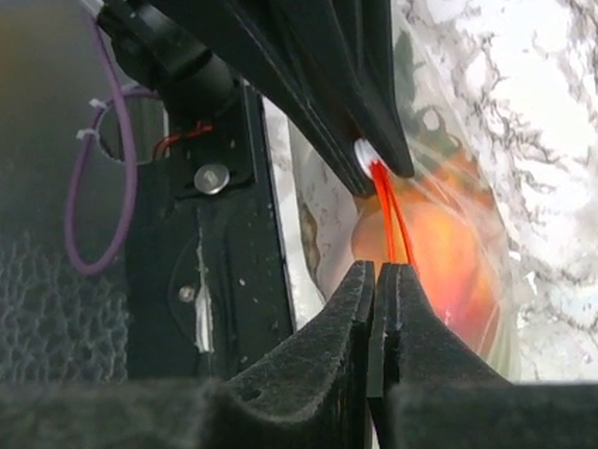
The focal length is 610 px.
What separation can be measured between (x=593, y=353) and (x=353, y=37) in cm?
30.4

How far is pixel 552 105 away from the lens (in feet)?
1.59

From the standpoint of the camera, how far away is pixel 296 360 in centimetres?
9.0

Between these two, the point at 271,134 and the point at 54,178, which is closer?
the point at 271,134

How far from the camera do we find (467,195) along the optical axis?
0.762 feet

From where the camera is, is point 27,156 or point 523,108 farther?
point 27,156

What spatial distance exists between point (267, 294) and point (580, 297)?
23.2cm

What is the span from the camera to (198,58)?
497 millimetres

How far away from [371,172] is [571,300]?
10.65 inches

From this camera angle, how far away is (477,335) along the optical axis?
8.49 inches

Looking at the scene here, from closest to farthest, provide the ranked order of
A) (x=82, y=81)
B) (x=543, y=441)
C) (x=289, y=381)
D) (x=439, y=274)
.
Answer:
1. (x=543, y=441)
2. (x=289, y=381)
3. (x=439, y=274)
4. (x=82, y=81)

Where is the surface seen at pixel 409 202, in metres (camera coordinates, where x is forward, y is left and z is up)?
(0.218, -0.040, 0.008)

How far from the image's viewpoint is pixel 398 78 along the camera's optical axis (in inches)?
9.34

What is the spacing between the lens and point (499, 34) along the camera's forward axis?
533 millimetres

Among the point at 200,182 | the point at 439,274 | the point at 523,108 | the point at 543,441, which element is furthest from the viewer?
the point at 200,182

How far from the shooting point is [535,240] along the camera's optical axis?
0.44m

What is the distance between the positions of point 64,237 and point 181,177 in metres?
0.11

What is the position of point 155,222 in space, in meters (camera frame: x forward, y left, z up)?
(0.532, 0.114, 0.002)

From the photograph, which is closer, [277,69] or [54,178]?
[277,69]

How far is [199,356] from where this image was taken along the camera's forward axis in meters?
0.47

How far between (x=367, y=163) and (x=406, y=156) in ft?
0.05

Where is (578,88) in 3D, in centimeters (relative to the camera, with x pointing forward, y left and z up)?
(48.6, -23.8, 11.6)

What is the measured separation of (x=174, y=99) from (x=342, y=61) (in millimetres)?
372
